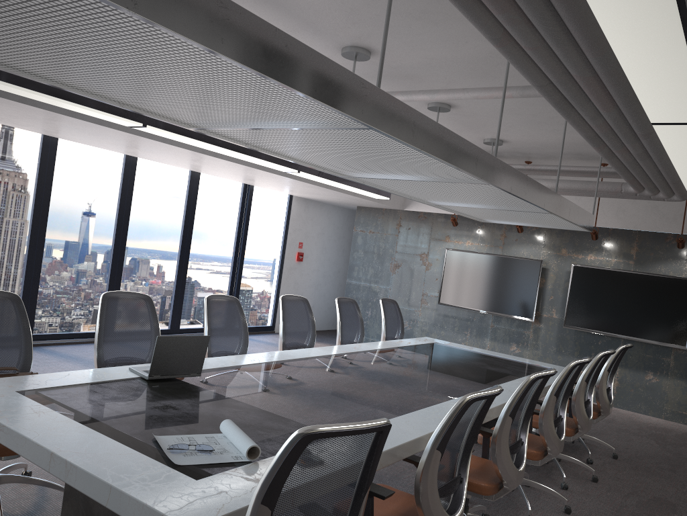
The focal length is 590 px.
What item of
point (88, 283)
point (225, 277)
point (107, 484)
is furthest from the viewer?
point (225, 277)

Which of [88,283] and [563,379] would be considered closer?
[563,379]

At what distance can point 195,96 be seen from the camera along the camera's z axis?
283 cm

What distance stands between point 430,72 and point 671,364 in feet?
18.3

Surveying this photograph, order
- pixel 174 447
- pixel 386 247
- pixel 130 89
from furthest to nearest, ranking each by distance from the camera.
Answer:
pixel 386 247
pixel 130 89
pixel 174 447

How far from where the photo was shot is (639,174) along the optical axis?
575 centimetres

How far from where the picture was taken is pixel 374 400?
12.7 feet

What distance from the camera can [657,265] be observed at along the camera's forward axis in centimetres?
829

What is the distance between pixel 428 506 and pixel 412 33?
10.9 feet

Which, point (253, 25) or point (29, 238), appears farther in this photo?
point (29, 238)

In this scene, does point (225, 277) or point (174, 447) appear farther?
point (225, 277)

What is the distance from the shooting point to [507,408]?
3.36 metres

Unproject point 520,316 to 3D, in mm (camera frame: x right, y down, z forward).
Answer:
(2727, 906, 9178)

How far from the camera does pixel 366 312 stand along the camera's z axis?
35.7 ft

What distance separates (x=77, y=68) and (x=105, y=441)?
63.6 inches

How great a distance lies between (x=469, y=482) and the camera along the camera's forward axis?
3.46 m

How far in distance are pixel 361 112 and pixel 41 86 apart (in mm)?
2582

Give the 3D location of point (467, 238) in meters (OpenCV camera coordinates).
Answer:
(2.07, -0.32, 9.88)

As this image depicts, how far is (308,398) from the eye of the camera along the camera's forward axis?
3685mm

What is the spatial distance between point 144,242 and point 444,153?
6077 mm

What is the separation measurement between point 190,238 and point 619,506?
6.79 metres

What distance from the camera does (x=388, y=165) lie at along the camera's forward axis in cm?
416

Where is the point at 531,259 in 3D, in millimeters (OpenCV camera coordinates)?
(2891, 15, 9140)
